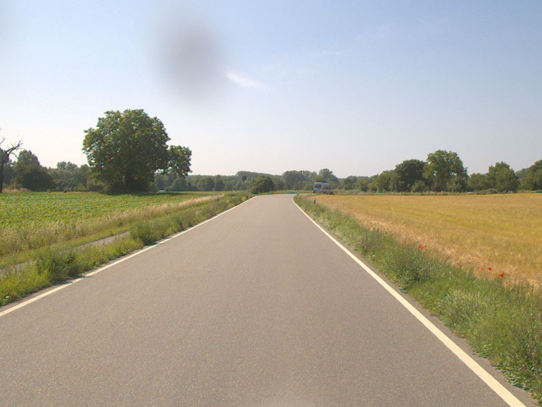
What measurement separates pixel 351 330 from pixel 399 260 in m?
4.59

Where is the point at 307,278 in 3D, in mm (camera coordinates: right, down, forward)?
(651, 1256, 11437)

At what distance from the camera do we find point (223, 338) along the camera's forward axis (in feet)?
22.8

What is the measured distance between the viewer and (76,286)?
1093cm

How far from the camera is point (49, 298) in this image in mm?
9765

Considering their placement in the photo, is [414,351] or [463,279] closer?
[414,351]

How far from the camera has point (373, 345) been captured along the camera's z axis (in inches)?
252

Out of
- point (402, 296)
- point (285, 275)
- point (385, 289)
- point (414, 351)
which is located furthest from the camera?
point (285, 275)

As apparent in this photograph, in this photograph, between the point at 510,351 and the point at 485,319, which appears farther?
the point at 485,319

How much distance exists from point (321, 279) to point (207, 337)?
185 inches

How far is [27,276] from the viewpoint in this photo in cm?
1104

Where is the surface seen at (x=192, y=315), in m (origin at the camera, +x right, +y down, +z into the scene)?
(-0.96, 1.31, 8.04)

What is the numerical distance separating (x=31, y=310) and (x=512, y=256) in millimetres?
11474

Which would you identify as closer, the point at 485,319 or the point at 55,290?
the point at 485,319

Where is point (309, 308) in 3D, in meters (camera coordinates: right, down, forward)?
(0.52, 1.33, 8.66)

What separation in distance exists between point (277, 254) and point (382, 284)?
5.18 m

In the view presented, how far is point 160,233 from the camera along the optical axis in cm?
2130

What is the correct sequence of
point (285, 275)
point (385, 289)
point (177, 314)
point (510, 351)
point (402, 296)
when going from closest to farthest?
point (510, 351) < point (177, 314) < point (402, 296) < point (385, 289) < point (285, 275)

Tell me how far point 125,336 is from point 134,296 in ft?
8.51

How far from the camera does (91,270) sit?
1315 cm

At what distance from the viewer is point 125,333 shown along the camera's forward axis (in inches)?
284

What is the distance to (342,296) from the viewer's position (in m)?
9.49

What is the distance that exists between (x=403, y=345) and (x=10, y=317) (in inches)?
196
